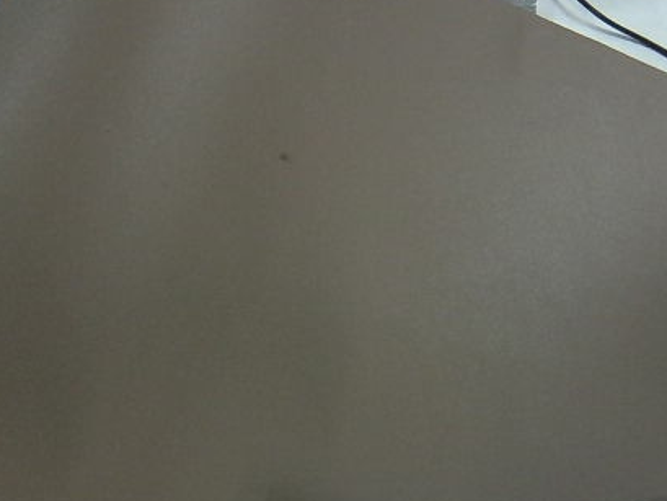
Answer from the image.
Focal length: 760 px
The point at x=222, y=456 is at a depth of 239 mm.
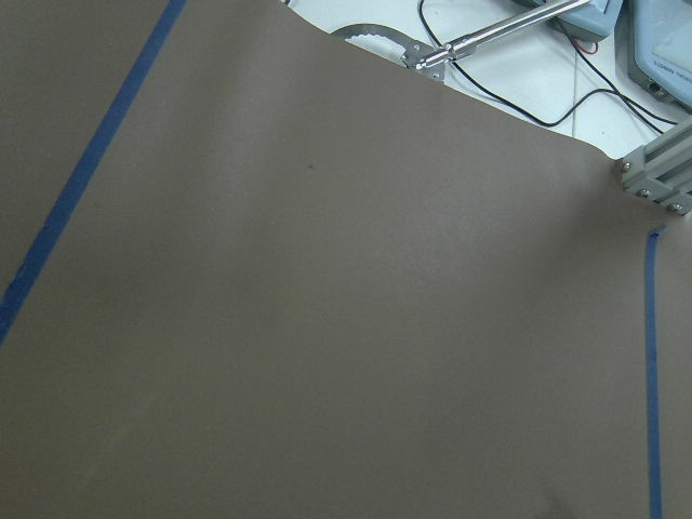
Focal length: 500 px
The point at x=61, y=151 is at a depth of 278 mm.
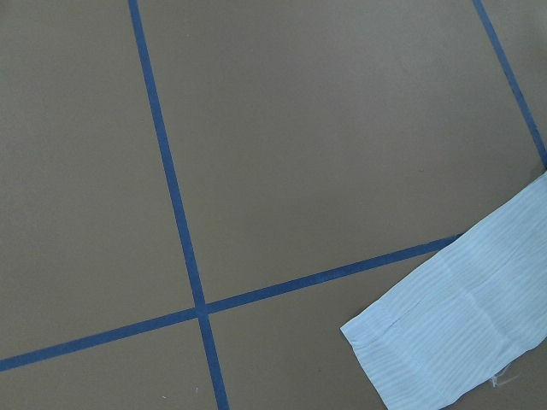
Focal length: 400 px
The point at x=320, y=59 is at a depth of 442 mm.
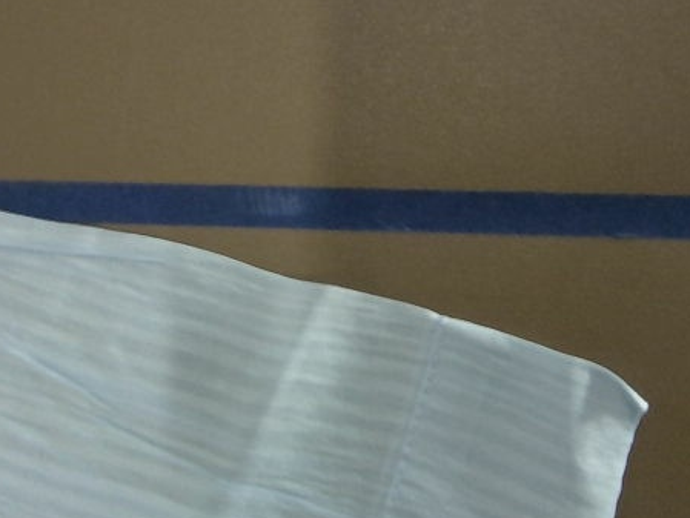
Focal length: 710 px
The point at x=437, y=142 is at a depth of 165 mm.
